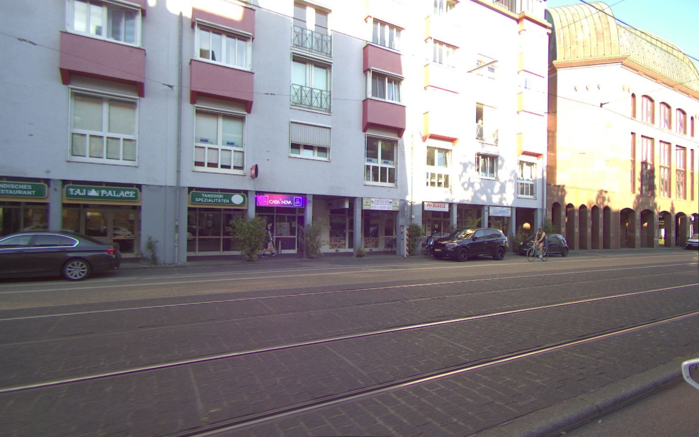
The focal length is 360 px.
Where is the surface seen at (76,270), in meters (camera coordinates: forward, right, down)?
(11.02, -8.47, 1.45)

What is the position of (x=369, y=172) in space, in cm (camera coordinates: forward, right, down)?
(1961, 96, -257)

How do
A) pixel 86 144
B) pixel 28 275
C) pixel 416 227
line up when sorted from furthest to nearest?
pixel 416 227 → pixel 86 144 → pixel 28 275

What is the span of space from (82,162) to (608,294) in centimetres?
1682

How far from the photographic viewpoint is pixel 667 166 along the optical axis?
3712 cm

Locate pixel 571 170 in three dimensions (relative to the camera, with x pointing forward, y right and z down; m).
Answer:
(32.53, 19.90, -4.37)

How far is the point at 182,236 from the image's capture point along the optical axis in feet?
48.6

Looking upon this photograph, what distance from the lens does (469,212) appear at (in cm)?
2732

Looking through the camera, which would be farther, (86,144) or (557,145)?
(557,145)

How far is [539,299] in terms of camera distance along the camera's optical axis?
23.6 feet

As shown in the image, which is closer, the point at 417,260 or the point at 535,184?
the point at 417,260

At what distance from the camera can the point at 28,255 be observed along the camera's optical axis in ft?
34.1

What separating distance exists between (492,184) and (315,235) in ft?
44.3

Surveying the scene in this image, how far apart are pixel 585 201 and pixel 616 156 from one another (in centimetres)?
648

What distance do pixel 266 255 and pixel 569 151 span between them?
29.3 meters

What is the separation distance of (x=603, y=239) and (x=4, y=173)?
39.1 metres

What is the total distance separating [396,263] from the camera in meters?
16.3

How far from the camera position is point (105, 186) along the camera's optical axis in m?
13.6

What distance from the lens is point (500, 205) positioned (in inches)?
963

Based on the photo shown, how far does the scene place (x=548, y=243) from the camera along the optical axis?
19.6 meters

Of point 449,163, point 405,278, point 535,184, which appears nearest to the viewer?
point 405,278

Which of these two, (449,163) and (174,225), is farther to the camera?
(449,163)

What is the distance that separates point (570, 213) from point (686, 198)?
867 inches
